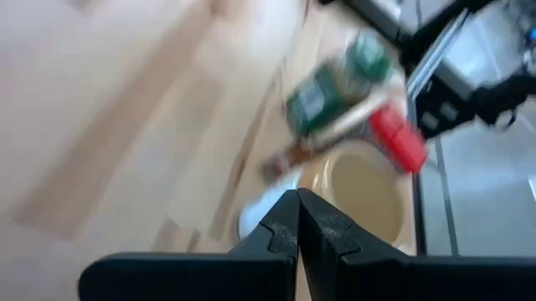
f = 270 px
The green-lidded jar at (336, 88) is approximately 1.8in in width.
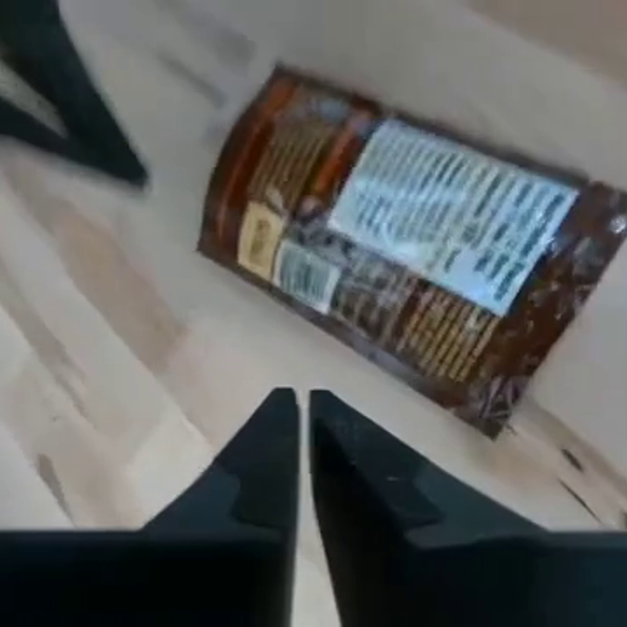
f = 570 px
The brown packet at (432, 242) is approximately 3.0in in width.
